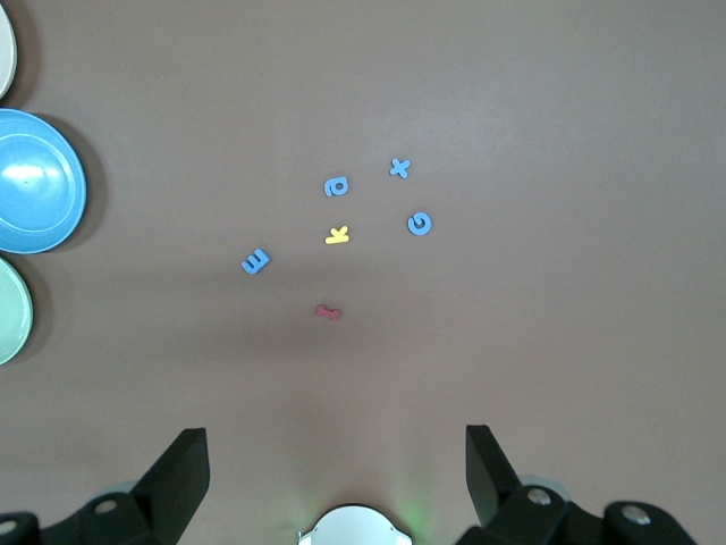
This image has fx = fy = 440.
Input: Depth to point 179,211, please. Measure in inches. Just the number.
Output: 25.0
Input: Quick one: depth of point 498,290? Measure in inches. Just the number.
Output: 25.4
Input: Depth reading at point 235,374? Measure in inches. Just the number.
Output: 26.8
Input: Estimate the real-world distance between point 248,98 and point 498,290. Measure in inches. Just the number.
Output: 17.6
Input: How far is point 248,98 from where the picture was taken? Measure in inches. Just the number.
Output: 23.7
Input: Point 399,504 — depth? Measure in inches. Just the number.
Output: 28.3
